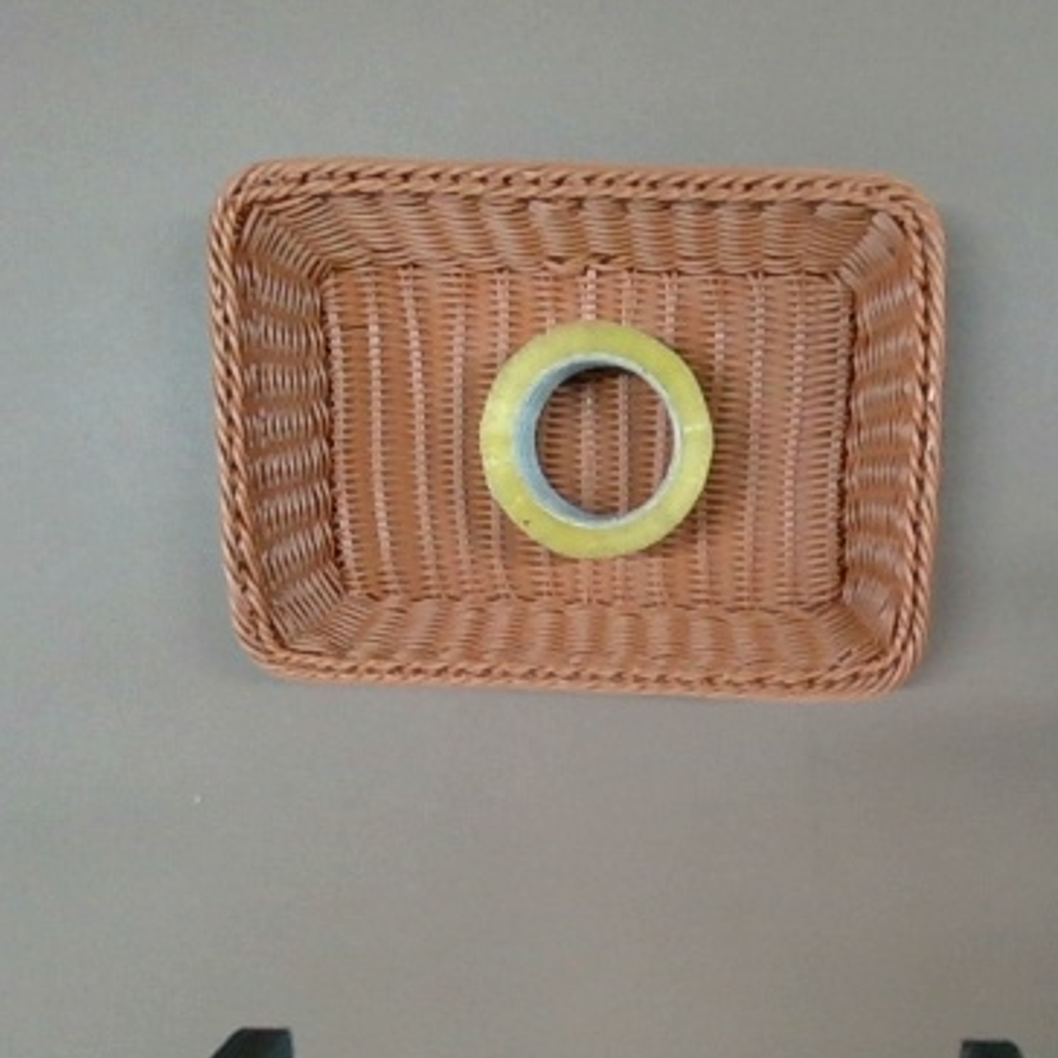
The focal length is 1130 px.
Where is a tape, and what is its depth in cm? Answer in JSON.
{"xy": [571, 350], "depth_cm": 53.6}
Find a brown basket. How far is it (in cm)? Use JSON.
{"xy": [379, 286], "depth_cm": 58.1}
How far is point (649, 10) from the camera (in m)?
0.556
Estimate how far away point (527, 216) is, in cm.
53.7
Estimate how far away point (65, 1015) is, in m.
0.665
